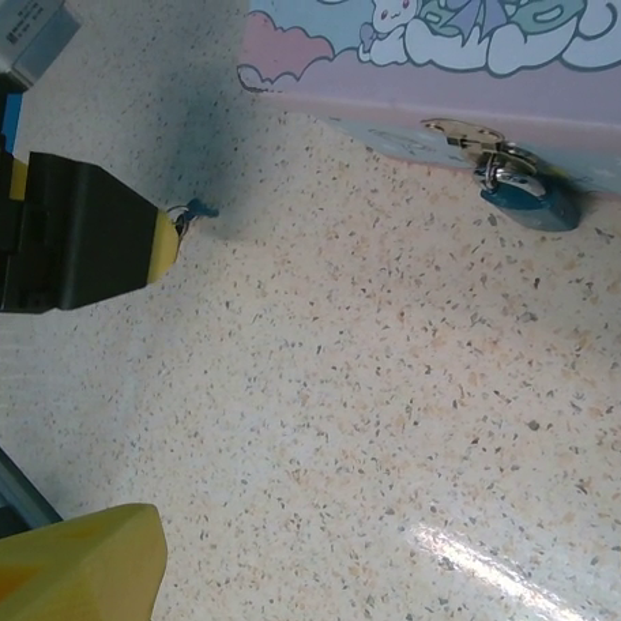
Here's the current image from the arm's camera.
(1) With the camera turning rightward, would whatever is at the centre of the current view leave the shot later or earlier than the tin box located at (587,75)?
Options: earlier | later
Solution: earlier
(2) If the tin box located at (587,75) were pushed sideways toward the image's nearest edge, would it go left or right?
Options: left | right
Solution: right
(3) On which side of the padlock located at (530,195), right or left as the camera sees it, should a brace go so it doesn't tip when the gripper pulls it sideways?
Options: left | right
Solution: left
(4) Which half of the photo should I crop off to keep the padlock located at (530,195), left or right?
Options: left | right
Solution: left
